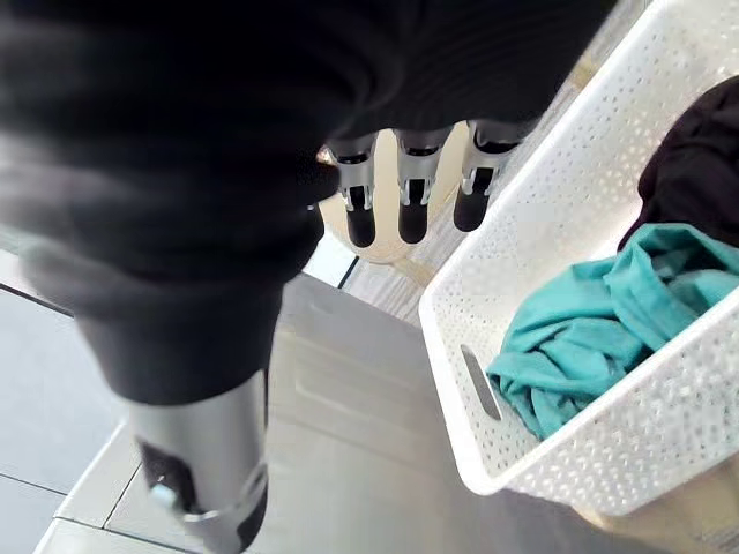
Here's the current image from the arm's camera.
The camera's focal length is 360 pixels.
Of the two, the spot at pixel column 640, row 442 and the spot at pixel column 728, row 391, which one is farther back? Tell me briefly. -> The spot at pixel column 640, row 442, by depth.
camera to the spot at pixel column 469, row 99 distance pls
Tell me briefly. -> The spot at pixel column 469, row 99 sits about 0.078 m away.
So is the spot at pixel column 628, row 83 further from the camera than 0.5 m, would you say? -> No
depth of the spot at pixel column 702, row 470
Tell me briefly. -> That's 0.248 m.
